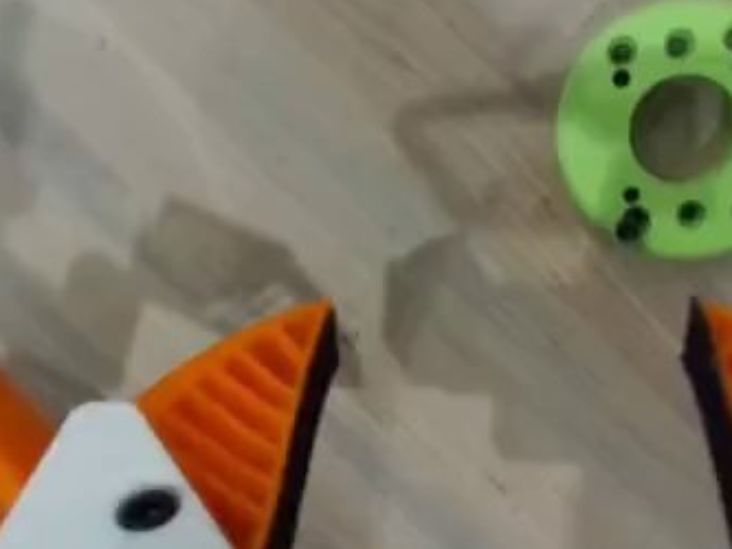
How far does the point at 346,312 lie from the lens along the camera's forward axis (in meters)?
0.330

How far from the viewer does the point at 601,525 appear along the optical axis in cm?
31.7

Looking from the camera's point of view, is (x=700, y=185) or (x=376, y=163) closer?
(x=700, y=185)

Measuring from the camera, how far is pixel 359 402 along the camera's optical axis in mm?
335

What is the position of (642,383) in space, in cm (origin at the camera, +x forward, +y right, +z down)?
(30.1, 10.8, 4.3)

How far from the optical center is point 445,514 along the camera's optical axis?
13.19 inches

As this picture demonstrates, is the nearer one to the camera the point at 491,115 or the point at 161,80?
the point at 491,115

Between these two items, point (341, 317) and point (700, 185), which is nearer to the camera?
point (700, 185)

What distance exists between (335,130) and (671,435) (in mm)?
178

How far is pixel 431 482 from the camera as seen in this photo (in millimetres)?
334

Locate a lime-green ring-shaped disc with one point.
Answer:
(686, 126)

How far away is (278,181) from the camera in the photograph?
327 millimetres

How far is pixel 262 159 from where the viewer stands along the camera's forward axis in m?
0.327

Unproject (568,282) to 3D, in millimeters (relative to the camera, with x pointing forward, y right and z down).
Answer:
(302, 78, 3)

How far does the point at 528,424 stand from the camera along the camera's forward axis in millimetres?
317

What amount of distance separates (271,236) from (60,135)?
0.311 ft

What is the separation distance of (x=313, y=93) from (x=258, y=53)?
26mm

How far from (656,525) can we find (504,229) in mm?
136
